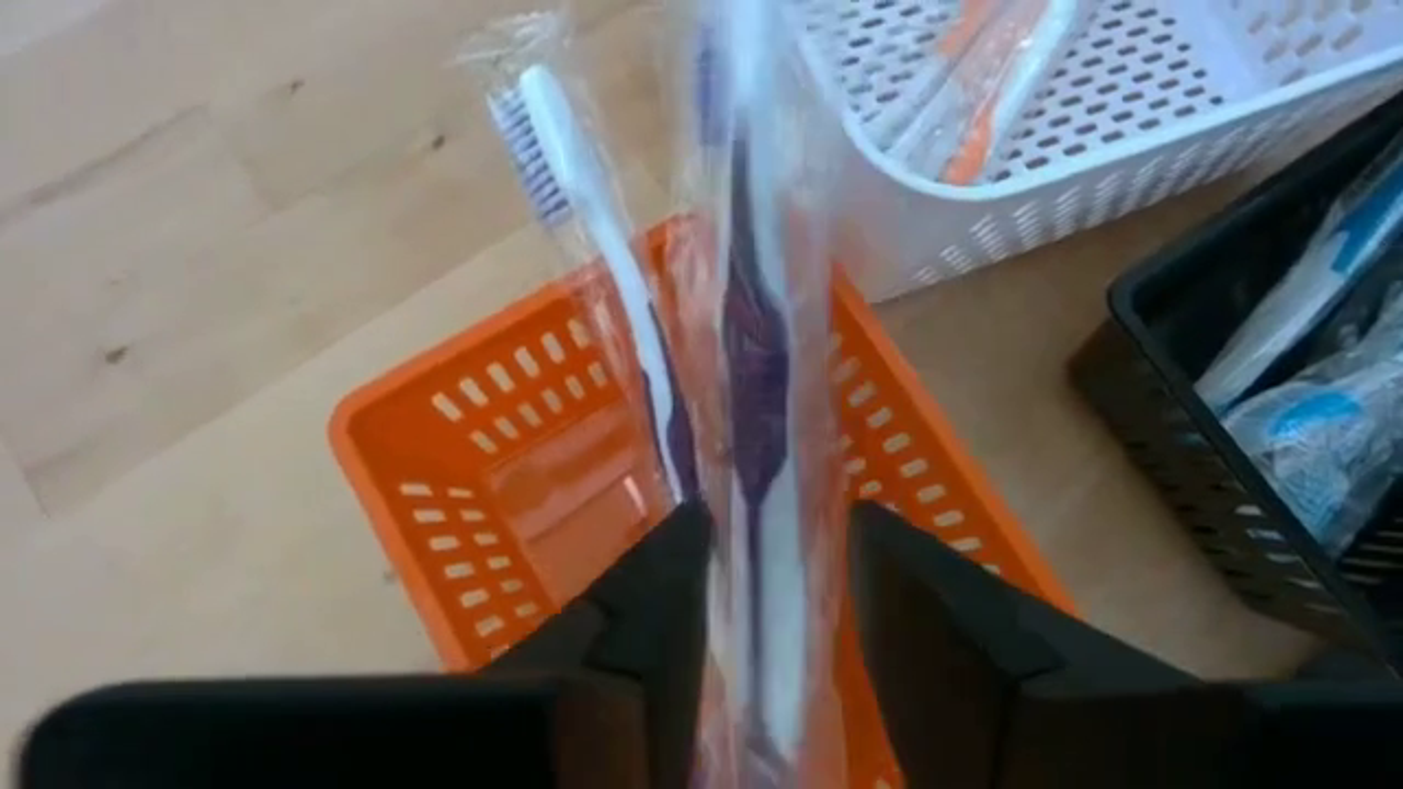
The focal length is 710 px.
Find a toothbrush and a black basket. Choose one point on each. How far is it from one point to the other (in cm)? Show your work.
Toothbrush: at (557, 161), depth ≈ 14.5 cm
Black basket: at (1355, 610), depth ≈ 15.1 cm
Offset across the image ≈ 19.5 cm
Depth offset = 15.1 - 14.5 = 0.6 cm
Total distance = √(offset across the image² + depth offset²) = √(19.5² + 0.6²) = 19.5 cm
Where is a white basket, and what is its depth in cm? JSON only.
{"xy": [1191, 79], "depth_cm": 23.8}
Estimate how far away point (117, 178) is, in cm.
21.3
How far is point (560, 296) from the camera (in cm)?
15.3
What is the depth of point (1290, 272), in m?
0.194
